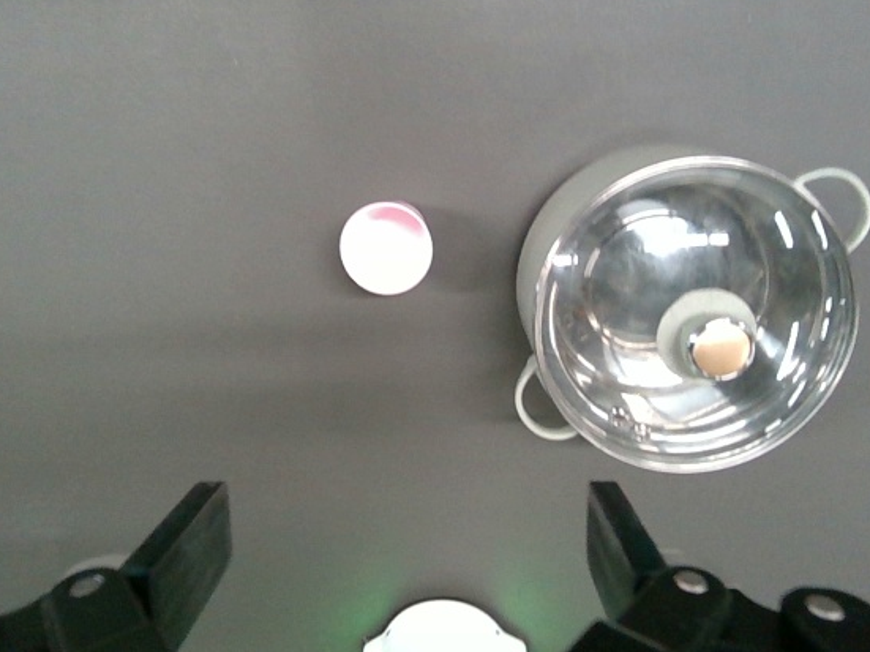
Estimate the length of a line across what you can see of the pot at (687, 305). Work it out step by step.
Real size ≈ 24.1 cm
Edge pixels: (666, 471), (706, 153)
Apparent size = √((706 - 666)² + (471 - 153)²) = 321 px
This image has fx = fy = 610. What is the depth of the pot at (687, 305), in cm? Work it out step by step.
Distance from the camera = focal length · real size / apparent size = 610 · 24.1 / 321 = 45.8 cm
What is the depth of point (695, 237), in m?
0.530
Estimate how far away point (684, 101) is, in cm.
54.3
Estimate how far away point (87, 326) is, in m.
0.622
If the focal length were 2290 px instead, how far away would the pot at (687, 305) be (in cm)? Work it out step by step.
Distance from the camera = focal length · real size / apparent size = 2290 · 24.1 / 321 = 171.9 cm
